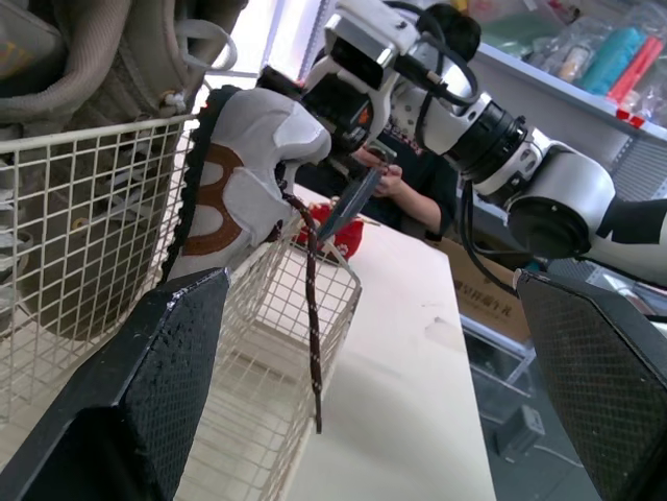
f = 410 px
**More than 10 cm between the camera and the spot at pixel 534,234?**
yes

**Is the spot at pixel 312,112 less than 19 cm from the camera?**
no

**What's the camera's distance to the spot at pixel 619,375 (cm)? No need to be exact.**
around 7 cm

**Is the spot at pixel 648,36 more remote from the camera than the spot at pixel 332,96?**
yes

